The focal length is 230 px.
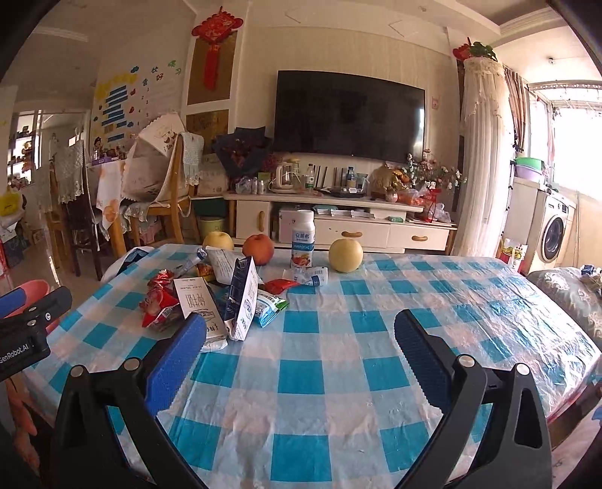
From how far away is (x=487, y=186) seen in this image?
1278 millimetres

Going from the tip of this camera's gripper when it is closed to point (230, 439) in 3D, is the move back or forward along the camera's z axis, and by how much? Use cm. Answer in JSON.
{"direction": "forward", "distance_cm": 3.2}

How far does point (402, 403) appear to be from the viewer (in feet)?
0.675

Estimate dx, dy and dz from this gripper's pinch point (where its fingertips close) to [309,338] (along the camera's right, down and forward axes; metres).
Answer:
(0.009, 0.093, 0.188)

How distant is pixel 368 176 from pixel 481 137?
1.011 meters

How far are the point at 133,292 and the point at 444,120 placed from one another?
2286 mm

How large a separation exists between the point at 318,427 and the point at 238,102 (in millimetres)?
2019

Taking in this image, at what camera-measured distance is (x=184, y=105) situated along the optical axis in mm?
1548

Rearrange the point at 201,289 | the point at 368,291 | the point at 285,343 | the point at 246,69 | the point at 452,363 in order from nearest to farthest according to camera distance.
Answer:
the point at 452,363 < the point at 285,343 < the point at 201,289 < the point at 368,291 < the point at 246,69

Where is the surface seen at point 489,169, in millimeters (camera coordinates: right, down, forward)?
(1390, -591, 1230)

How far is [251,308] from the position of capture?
1.088ft

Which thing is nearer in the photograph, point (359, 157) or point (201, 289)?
point (201, 289)

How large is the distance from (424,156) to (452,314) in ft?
5.569

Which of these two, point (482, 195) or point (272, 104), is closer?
point (482, 195)

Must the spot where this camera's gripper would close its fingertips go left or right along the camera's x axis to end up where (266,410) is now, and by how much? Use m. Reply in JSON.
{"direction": "left", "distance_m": 0.039}

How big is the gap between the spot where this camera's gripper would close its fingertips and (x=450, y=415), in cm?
9.7

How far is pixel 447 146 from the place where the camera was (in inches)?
62.16

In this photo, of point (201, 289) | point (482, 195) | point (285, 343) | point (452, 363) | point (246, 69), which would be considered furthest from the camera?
point (246, 69)

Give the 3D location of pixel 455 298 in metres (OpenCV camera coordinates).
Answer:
(0.327, 0.105, 0.409)

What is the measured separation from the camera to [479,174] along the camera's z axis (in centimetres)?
127.5

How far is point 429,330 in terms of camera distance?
324mm

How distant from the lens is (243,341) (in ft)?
0.989

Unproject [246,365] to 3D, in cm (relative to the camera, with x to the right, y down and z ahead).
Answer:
(-7.1, 14.7, 26.0)

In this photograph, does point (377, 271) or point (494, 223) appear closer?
point (377, 271)

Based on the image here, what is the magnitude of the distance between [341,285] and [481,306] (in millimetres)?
319

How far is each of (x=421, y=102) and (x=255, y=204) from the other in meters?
1.583

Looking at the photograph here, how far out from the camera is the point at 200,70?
1.425 m
